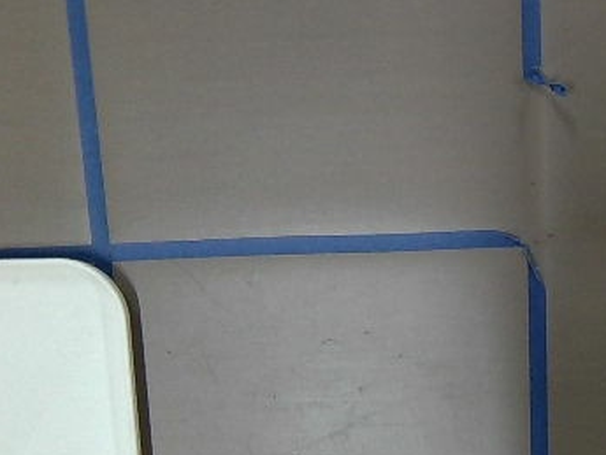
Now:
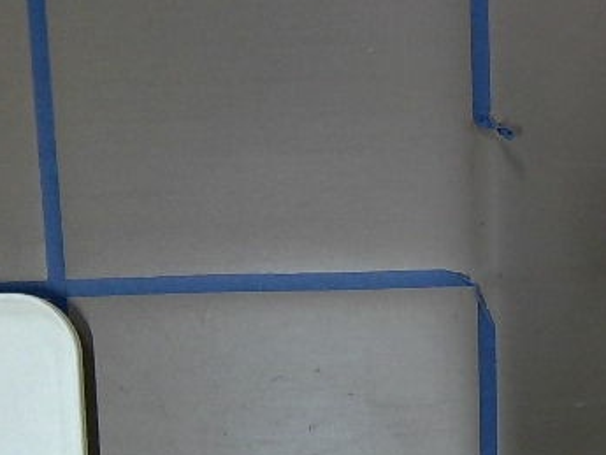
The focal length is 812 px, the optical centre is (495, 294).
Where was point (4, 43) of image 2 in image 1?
[39, 0]
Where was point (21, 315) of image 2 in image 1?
[67, 281]
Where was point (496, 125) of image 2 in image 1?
[547, 81]
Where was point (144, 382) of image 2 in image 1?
[193, 346]
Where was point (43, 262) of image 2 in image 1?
[86, 226]
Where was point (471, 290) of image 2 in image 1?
[521, 251]
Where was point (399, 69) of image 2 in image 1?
[447, 23]
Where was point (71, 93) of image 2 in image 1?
[109, 52]
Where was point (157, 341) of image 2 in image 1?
[204, 305]
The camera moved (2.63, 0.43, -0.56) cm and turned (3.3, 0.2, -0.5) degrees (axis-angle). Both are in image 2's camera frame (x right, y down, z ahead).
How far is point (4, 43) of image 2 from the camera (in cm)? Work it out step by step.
Match in image 1: (39, 0)
Lens distortion: small
Corrected for the turn = (39, 0) rotated by (-3.3, -0.2, 0.5) degrees = (46, 47)
Parallax in x = 46 − 4 = 42 px
Pixels from centre = 46 − 495 = -449 px
Depth = (focal length × move right − pixels from centre × move ahead) ÷ parallax = (812 × 2.63 − (-449) × (-0.56)) ÷ 42 = (2135.56 − 251.44) ÷ 42 = 1884.12 ÷ 42 = 44.9 cm
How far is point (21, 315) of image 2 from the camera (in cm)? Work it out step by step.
Match in image 1: (67, 281)
Lens distortion: small
Corrected for the turn = (67, 281) rotated by (-3.3, -0.2, 0.5) degrees = (63, 324)
Parallax in x = 63 − 21 = 42 px
Pixels from centre = 63 − 495 = -432 px
Depth = (focal length × move right − pixels from centre × move ahead) ÷ parallax = (812 × 2.63 − (-432) × (-0.56)) ÷ 42 = (2135.56 − 241.92) ÷ 42 = 1893.64 ÷ 42 = 45.1 cm
